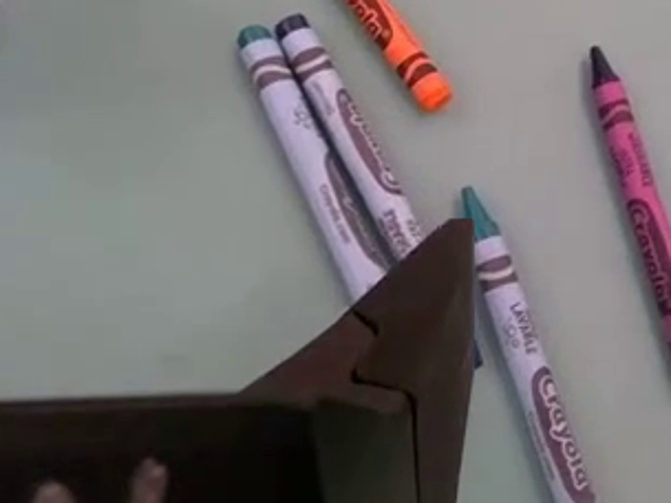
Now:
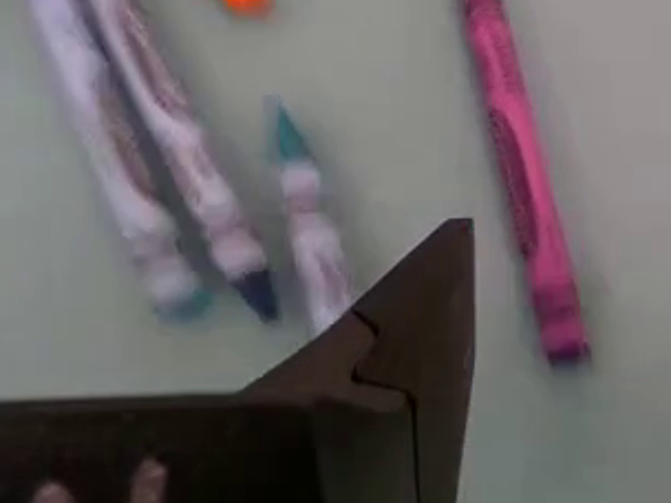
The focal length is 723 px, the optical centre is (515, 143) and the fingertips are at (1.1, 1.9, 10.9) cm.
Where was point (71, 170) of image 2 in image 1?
[300, 236]
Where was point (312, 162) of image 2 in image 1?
[500, 236]
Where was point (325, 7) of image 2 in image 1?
[494, 111]
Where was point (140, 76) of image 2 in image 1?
[360, 157]
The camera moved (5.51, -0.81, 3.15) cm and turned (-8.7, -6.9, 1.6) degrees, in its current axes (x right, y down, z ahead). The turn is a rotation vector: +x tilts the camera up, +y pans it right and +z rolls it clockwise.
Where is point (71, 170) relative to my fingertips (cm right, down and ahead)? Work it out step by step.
In image 1: (300, 236)
Lens distortion: small
Without the rotation = (300, 236) rotated by (8.7, 6.9, -1.6) degrees = (394, 129)
Shift in x = 394 - 71 = 323 px
Pixels from centre = 394 - 515 = -121 px
Depth = (focal length * move right - pixels from centre * move ahead) / shift = (723 * 5.51 - (-121) * 3.15) / 323 = (3983.73 - (-381.15)) / 323 = 4364.88 / 323 = 13.5 cm
Right of the camera = (x - centre x) * depth / focal length = (71 - 515) * 13.5 / 723 = -8.3 cm
Down from the camera = (y - centre y) * depth / focal length = (170 - 143) * 13.5 / 723 = 0.5 cm
Offset = (right, down, depth) - fingertips = (-8.3, 0.5, 13.5) - (1.1, 1.9, 10.9) = (-9.4, -1.4, 2.6) cm
Between the fingers? no
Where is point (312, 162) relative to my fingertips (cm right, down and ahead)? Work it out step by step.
In image 1: (500, 236)
Lens distortion: small
Without the rotation = (500, 236) rotated by (8.7, 6.9, -1.6) degrees = (588, 125)
Shift in x = 588 - 312 = 276 px
Pixels from centre = 588 - 515 = 73 px
Depth = (focal length * move right - pixels from centre * move ahead) / shift = (723 * 5.51 - 73 * 3.15) / 276 = (3983.73 - 229.95) / 276 = 3753.78 / 276 = 13.6 cm
Right of the camera = (x - centre x) * depth / focal length = (312 - 515) * 13.6 / 723 = -3.8 cm
Down from the camera = (y - centre y) * depth / focal length = (162 - 143) * 13.6 / 723 = 0.4 cm
Offset = (right, down, depth) - fingertips = (-3.8, 0.4, 13.6) - (1.1, 1.9, 10.9) = (-4.9, -1.5, 2.7) cm
Between the fingers? no
